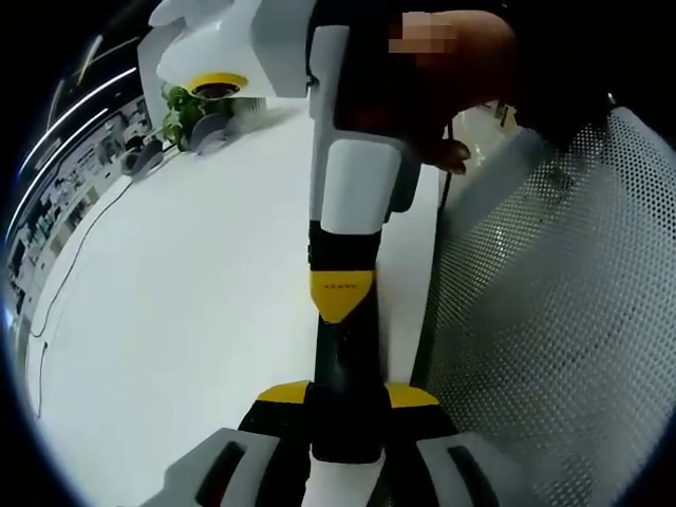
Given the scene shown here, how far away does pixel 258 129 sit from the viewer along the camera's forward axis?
432mm

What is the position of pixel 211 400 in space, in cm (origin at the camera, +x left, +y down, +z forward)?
(9.4, 8.8, 11.2)

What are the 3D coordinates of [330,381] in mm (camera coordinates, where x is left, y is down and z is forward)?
(10, 59, 109)

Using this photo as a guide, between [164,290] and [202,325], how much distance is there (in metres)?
0.073

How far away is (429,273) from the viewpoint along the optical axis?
17.3cm

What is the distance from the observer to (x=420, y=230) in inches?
7.98

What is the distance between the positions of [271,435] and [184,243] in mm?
232

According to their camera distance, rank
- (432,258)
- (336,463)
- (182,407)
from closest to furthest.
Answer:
(336,463), (182,407), (432,258)

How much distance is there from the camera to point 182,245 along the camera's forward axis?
0.655 ft

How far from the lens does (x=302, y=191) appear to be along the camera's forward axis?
0.244m

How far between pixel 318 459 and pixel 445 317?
0.130 meters

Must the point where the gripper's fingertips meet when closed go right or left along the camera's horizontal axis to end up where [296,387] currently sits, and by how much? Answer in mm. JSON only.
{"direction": "left", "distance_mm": 23}

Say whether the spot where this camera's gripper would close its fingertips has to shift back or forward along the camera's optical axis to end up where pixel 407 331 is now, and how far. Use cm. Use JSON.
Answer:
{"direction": "forward", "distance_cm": 2.1}

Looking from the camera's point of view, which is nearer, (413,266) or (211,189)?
(413,266)

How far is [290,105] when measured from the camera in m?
0.601

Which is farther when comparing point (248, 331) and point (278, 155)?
point (278, 155)

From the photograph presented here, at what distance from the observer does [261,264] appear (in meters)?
0.181

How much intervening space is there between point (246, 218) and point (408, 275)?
0.176 meters

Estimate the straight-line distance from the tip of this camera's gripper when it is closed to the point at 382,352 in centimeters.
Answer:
2.8

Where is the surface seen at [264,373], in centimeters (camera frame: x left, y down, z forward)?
(5.5, 6.6, 12.8)

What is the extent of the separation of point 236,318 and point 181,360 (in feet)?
0.201

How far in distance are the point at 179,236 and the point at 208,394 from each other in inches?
7.60

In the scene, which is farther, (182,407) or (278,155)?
(278,155)

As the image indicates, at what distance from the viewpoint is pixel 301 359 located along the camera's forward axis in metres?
0.134

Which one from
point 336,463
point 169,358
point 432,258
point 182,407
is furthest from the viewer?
point 432,258

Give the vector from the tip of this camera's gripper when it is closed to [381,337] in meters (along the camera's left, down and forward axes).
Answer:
(-0.024, -0.007, 0.019)

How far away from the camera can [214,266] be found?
18.0 cm
